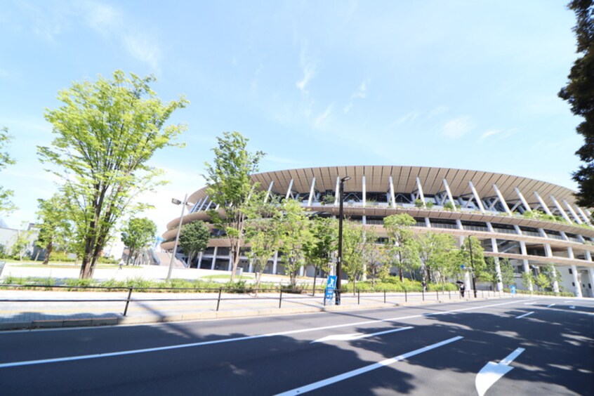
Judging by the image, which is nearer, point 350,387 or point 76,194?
point 350,387

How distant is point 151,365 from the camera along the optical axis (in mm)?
4305

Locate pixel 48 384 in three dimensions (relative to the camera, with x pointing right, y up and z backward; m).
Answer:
(-3.51, -2.64, -3.39)

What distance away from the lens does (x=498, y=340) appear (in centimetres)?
781

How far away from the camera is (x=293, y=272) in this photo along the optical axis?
64.7 feet

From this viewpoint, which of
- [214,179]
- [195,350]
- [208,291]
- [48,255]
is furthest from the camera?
[48,255]

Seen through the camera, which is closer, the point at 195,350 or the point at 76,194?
the point at 195,350

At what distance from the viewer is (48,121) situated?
12.1m

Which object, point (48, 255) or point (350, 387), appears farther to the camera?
point (48, 255)

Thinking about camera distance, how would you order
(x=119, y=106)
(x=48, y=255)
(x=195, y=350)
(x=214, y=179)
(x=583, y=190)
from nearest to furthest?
1. (x=195, y=350)
2. (x=583, y=190)
3. (x=119, y=106)
4. (x=214, y=179)
5. (x=48, y=255)

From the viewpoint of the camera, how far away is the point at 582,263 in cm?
4816

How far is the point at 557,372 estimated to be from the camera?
16.9 feet

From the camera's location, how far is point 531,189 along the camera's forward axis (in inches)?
2130

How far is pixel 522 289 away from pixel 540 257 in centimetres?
1055

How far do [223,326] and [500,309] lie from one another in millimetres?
21728

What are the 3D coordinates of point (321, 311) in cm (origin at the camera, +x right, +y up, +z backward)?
(125, -587, -1240)

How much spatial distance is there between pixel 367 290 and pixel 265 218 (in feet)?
45.2

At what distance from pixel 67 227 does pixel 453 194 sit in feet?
213

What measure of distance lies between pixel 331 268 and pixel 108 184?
16.2 m

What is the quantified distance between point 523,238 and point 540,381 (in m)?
55.5

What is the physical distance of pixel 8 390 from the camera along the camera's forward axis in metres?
3.15

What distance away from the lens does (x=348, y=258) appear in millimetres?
23438

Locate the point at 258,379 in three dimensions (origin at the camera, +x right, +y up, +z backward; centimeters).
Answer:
(-65, -301, -397)
